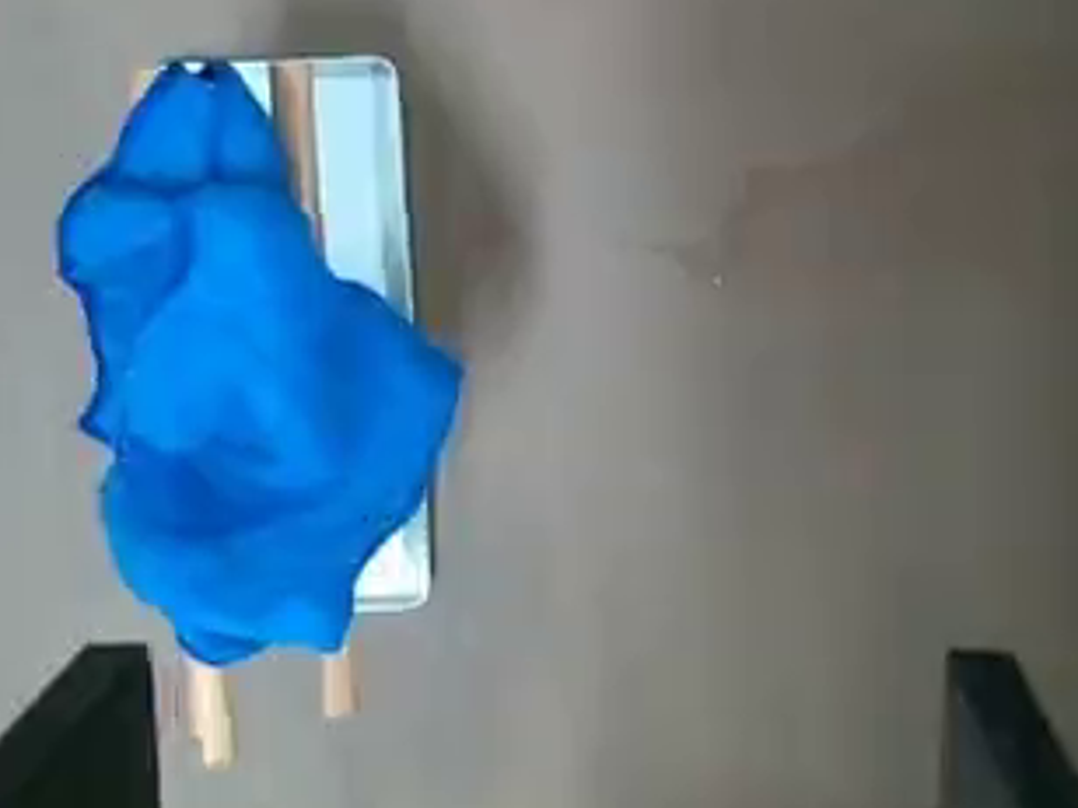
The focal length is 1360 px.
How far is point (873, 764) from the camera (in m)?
0.628
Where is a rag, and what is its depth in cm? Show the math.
Pixel: (243, 372)
Edges: (77, 190), (362, 567)
Span in the image = sqrt((362 - 77)**2 + (567 - 190)**2) = 473 px
Real span ~ 15.4 cm
Distance from the camera = focal length * real span / span in the image = 1360 * 15.4 / 473 = 44.3 cm
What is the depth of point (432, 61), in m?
0.572
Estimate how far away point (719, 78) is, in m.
0.581
